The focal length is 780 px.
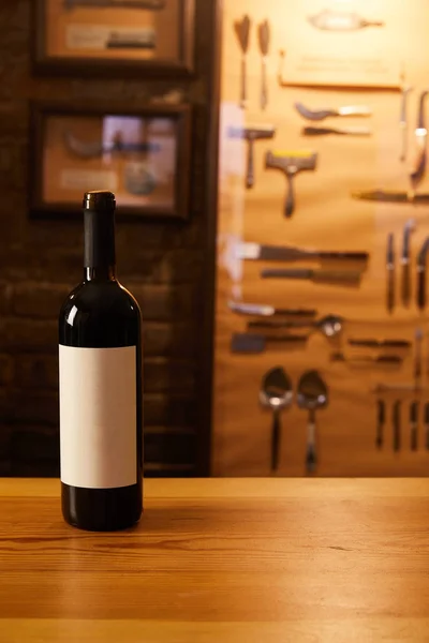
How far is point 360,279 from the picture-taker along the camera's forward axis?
7.18ft

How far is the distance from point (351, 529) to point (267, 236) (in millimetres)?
1412

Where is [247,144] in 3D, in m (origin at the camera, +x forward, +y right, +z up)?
(2.16, 0.09, 0.49)

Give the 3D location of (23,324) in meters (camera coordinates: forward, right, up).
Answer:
(2.21, -0.54, -0.01)

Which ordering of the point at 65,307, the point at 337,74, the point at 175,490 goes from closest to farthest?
the point at 65,307
the point at 175,490
the point at 337,74

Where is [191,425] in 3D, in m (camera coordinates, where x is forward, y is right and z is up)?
(2.21, -0.07, -0.30)

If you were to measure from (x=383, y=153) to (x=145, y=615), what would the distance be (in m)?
1.78

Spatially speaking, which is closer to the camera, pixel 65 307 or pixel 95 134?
pixel 65 307

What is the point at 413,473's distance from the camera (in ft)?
7.22

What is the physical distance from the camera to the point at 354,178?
2.18 metres

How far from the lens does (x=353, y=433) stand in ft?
7.22

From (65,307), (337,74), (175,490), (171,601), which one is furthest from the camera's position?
(337,74)

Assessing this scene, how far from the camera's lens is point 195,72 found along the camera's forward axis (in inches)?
84.7

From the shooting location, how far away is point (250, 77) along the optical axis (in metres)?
2.15

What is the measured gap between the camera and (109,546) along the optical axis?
0.79 meters

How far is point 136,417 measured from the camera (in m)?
0.84

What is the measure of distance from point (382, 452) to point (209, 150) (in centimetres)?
98

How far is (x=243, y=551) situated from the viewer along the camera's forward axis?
784mm

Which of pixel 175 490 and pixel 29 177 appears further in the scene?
pixel 29 177

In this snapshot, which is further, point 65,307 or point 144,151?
point 144,151

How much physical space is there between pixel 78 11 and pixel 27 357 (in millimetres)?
976

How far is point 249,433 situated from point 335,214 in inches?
26.0

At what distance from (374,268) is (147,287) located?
643 mm
